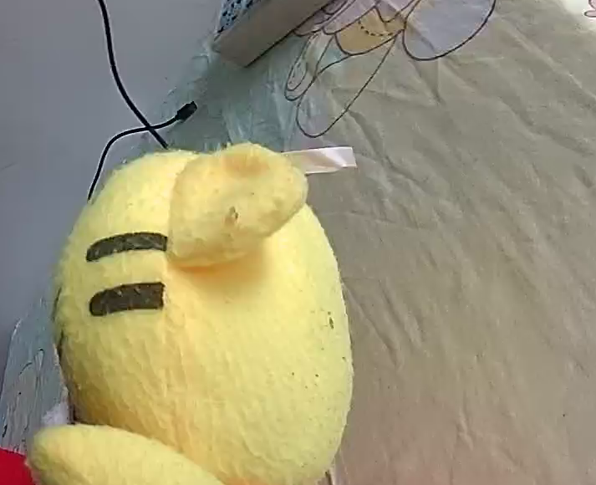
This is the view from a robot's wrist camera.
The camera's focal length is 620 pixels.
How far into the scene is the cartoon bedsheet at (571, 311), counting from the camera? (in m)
0.186
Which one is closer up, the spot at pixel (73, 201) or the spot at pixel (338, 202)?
spot at pixel (338, 202)
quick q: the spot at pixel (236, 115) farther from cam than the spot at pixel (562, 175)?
Yes.
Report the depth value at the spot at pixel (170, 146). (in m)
0.571
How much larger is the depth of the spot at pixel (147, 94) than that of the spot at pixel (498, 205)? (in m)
0.423
